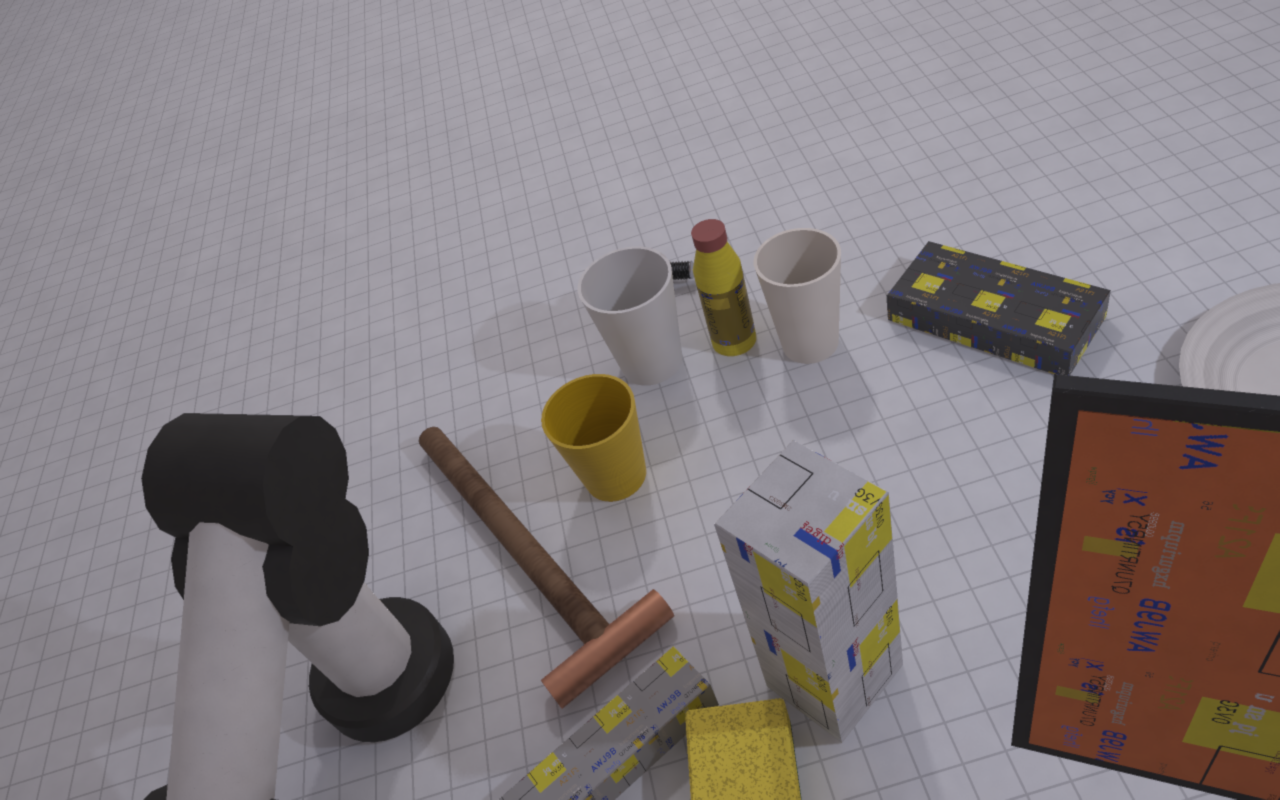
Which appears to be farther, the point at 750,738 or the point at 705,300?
the point at 705,300

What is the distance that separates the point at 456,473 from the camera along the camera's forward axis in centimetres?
88.4

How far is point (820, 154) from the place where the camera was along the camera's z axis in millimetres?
1103

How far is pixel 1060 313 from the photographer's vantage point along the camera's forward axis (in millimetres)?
826

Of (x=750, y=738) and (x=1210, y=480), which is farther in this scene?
(x=750, y=738)

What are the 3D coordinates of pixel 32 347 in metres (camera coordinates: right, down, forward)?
(-0.771, -0.067, 1.230)

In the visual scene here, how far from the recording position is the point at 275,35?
5.532ft

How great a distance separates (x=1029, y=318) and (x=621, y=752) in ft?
1.62

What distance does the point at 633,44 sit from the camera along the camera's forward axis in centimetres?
136.8

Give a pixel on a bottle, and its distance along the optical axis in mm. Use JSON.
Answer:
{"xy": [722, 290], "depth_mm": 867}

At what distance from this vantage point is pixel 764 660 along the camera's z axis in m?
0.67

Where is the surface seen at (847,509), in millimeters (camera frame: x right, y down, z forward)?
(115, 60, 535)

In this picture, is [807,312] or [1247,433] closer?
[1247,433]

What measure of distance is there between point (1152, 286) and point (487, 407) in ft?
2.06

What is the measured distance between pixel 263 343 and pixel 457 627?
1.623 feet

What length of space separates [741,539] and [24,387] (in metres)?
1.03

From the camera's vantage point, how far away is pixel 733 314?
2.922 ft

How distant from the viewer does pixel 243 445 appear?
58.9 cm
